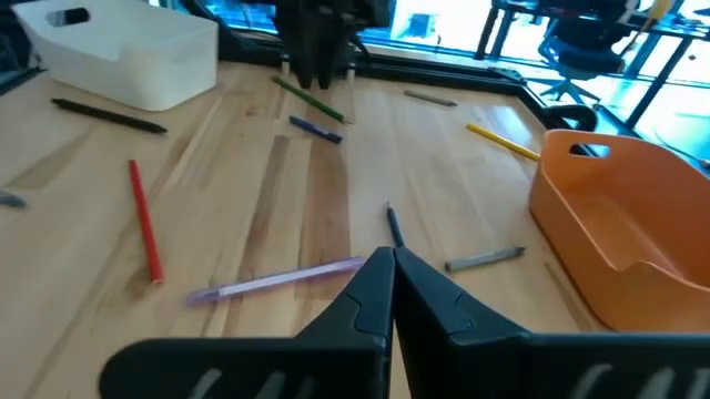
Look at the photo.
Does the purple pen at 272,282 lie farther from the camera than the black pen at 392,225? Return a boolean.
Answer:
False
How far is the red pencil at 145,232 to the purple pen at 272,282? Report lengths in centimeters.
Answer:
11.3 cm
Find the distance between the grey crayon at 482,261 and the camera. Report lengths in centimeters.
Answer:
31.8 cm
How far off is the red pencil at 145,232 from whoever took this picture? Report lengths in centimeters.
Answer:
28.5 cm
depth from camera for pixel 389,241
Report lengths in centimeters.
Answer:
32.4 cm
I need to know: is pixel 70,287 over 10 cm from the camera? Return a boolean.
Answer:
True
